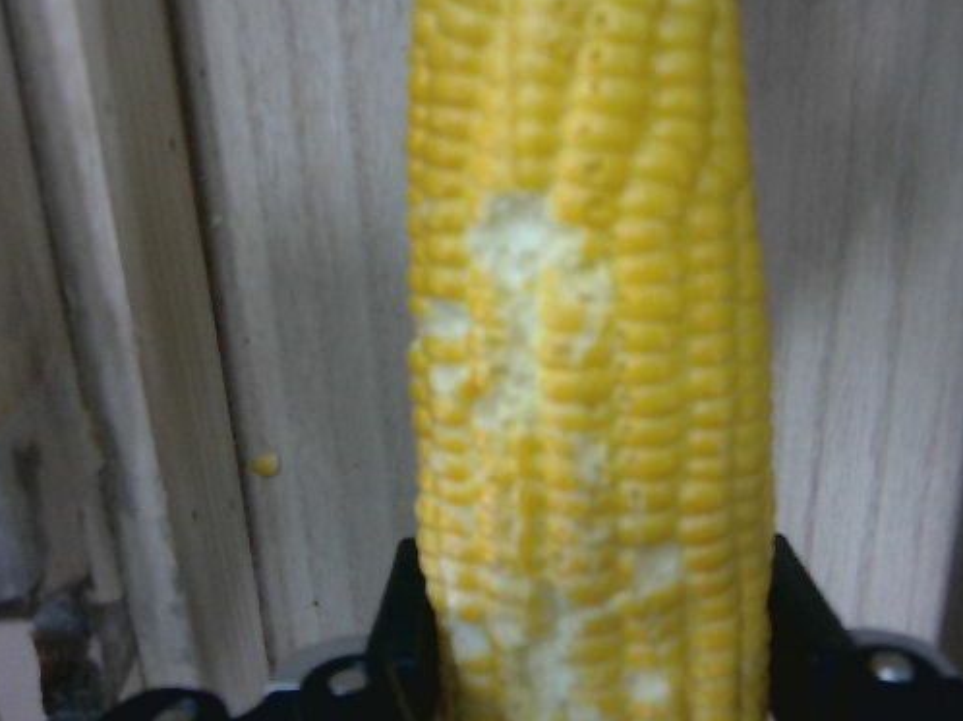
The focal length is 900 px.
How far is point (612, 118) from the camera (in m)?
0.101
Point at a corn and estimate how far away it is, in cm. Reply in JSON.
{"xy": [590, 360], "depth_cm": 10.5}
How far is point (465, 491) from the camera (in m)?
0.115
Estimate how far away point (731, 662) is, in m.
0.118
